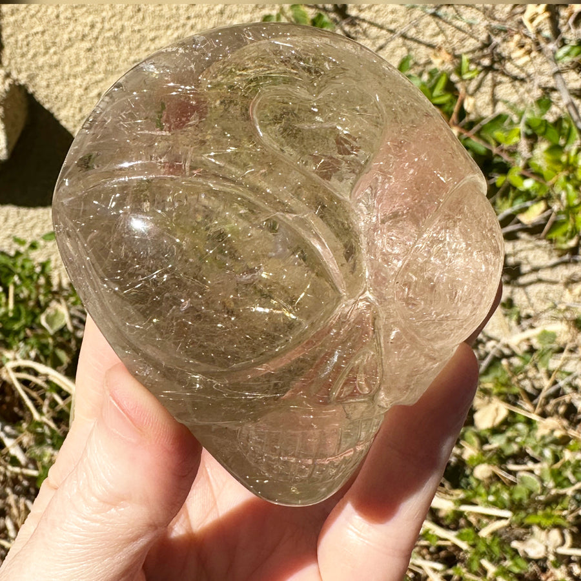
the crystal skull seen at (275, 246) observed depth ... 0.175m
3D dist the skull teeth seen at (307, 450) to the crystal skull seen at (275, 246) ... 0.042m
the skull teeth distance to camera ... 0.189m
